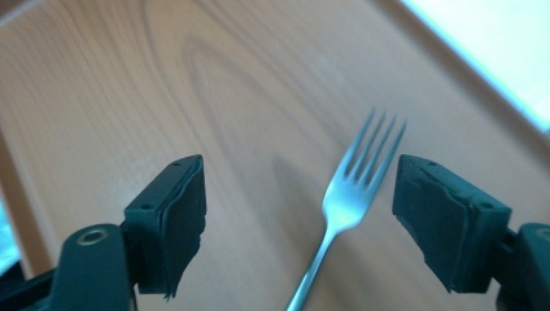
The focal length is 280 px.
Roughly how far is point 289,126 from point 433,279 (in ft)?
0.364

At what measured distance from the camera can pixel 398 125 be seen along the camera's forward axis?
0.532 ft

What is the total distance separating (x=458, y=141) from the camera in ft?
0.509

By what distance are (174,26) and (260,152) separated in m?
0.113

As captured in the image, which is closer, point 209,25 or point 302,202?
point 302,202

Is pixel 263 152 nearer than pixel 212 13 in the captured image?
Yes

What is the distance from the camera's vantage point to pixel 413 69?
0.554ft

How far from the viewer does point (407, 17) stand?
6.64 inches

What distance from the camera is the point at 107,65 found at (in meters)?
0.198

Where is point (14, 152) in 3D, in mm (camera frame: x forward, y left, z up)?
(188, 174, 2)

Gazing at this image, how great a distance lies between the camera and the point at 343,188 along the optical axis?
157 mm

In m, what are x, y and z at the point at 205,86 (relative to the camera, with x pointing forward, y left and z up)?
(0.184, 0.045, 0.045)

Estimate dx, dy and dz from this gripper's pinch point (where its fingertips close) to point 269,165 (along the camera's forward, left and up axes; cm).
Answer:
(5.4, 1.2, 0.1)

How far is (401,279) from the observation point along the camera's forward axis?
0.468ft

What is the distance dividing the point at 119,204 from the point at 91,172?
3.0 centimetres

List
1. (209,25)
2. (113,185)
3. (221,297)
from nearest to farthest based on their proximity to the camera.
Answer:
(221,297) → (113,185) → (209,25)

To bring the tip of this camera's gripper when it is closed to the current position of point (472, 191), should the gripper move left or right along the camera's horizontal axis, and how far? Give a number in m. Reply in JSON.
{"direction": "right", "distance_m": 0.043}

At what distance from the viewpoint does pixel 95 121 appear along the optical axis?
18.7 centimetres

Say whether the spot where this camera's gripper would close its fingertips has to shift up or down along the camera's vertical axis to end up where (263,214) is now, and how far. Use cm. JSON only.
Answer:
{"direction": "down", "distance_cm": 2.7}

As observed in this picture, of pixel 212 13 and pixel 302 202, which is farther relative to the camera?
pixel 212 13

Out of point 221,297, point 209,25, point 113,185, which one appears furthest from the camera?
point 209,25

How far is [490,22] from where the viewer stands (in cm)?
17.3

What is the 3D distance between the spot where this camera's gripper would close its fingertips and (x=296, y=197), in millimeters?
51

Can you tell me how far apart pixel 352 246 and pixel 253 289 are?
0.188ft

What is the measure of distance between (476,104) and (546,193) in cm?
5.6

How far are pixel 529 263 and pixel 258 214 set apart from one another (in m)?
0.120

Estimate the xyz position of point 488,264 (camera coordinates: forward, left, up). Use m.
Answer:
(0.069, -0.053, -0.027)
